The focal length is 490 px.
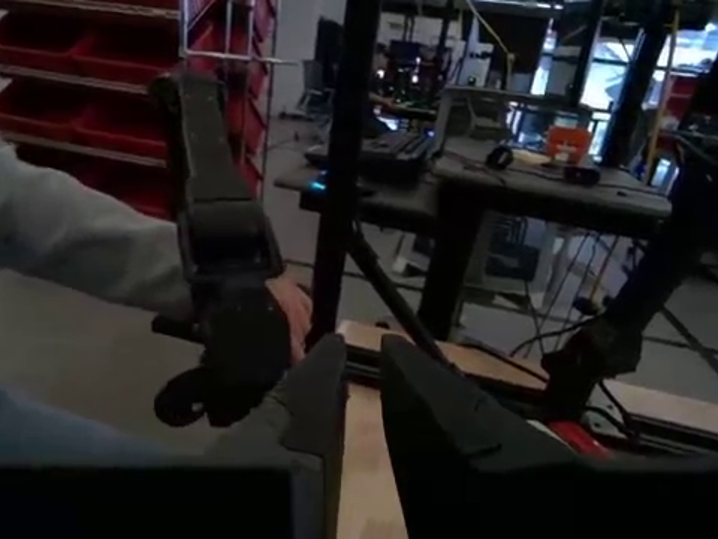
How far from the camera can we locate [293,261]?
291.7 cm

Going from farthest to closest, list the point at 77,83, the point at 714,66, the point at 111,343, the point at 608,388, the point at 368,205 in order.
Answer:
the point at 714,66 > the point at 77,83 > the point at 111,343 > the point at 368,205 > the point at 608,388

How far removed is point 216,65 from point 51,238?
2.402 metres

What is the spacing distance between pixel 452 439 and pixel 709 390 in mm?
2886

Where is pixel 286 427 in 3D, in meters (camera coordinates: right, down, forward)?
(-0.010, 0.021, 0.064)

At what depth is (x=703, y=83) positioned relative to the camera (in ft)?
11.378

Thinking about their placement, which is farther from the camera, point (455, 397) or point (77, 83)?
point (77, 83)

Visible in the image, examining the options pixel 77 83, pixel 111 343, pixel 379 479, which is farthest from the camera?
pixel 77 83

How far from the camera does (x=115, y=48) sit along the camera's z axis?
8.060 ft

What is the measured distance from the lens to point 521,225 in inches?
68.93

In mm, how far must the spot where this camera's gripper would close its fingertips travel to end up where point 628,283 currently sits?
614

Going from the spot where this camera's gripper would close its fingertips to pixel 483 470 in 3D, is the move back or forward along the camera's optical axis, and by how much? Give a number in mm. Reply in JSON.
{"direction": "back", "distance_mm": 52}

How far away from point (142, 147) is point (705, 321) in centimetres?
339.3

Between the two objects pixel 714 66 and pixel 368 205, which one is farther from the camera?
pixel 714 66

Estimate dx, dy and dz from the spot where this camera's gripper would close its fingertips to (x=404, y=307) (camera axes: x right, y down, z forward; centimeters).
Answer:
(6.0, 3.4, 57.3)

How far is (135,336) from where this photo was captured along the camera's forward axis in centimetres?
195.1

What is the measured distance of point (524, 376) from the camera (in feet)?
2.643

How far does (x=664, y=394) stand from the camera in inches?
33.06

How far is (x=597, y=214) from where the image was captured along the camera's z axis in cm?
92.9

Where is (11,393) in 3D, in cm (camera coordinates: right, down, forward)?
(-48.6, 17.3, 63.4)

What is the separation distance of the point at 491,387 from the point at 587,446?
16.0 centimetres

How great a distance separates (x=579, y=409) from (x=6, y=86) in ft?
10.651

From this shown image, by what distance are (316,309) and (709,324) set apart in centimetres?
321.4

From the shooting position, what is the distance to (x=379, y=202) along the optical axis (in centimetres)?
104.0

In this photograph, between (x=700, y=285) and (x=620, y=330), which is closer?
(x=620, y=330)

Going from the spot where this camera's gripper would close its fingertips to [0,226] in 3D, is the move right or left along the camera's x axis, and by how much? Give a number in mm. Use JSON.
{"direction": "left", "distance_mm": 343}

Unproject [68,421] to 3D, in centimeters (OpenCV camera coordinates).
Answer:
(-41.6, 21.7, 65.7)
